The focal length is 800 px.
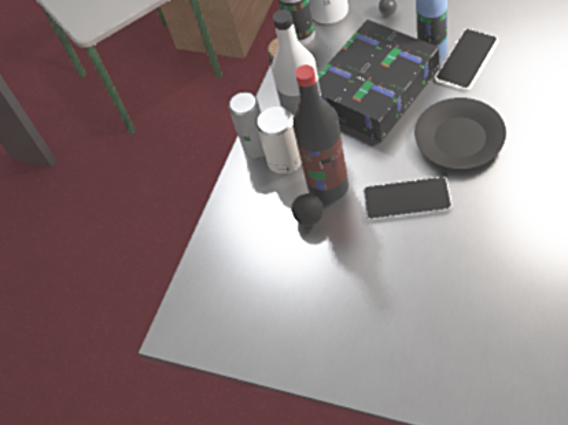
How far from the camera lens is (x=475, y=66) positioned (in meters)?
1.54

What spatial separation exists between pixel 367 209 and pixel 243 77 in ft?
5.40

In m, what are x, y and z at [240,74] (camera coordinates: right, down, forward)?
(-0.160, -0.511, 2.948)

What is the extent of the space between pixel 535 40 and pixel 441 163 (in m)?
0.37

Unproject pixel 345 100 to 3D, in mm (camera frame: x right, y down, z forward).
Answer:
(113, -208, 1472)

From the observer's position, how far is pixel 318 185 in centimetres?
138.7

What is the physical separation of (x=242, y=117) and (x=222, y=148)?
1.37 m

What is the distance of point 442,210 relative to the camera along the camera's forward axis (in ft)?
4.50

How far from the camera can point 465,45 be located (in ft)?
5.15

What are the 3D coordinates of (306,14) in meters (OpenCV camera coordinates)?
(0.045, -0.400, 1.596)

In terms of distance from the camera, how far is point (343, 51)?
154.2 cm

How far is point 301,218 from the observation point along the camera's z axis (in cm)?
137.1

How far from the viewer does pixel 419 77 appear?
4.897 feet

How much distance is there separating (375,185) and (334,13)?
43.7cm

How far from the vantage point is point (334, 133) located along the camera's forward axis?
1.29 m

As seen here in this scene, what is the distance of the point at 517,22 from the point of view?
1594mm
